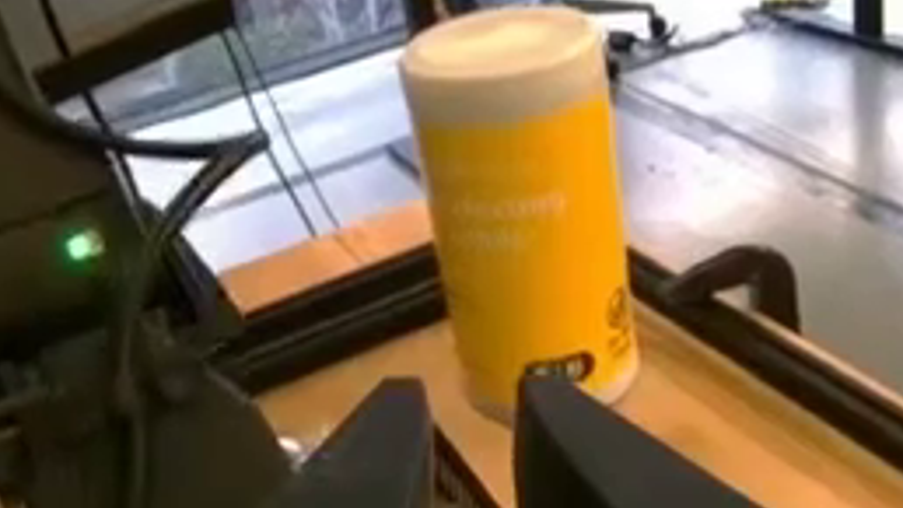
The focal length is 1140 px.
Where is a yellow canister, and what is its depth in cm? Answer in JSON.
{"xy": [509, 64], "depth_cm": 55.9}
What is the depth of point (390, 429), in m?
0.091
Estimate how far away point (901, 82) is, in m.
3.026
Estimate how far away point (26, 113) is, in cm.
35.7
